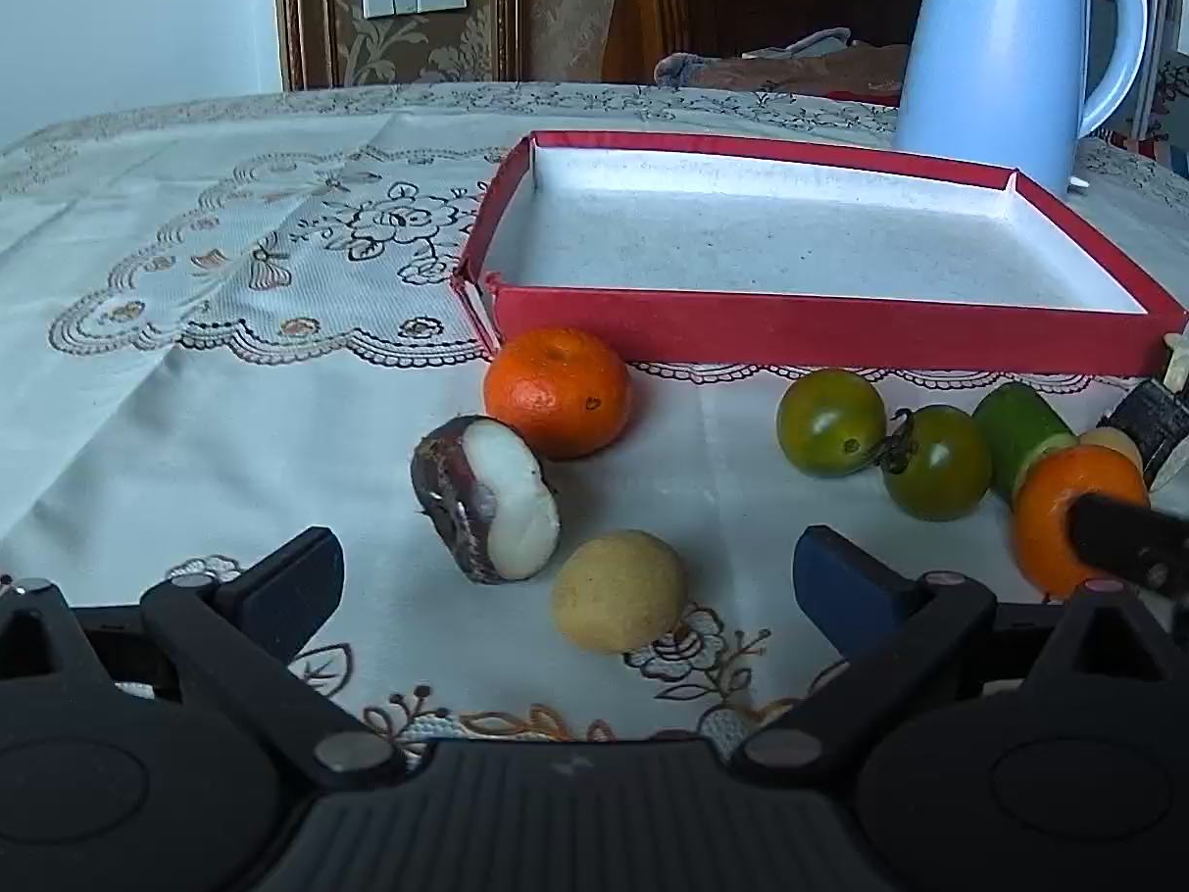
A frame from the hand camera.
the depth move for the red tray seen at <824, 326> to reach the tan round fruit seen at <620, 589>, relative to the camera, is closer
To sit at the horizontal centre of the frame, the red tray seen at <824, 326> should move left.
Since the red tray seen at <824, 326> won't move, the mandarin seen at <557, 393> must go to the right in the image to meet it.
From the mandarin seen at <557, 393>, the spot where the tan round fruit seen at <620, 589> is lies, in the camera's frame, 15 mm right, 40 mm down and 56 mm back.
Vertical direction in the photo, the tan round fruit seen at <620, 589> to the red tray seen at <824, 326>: up.
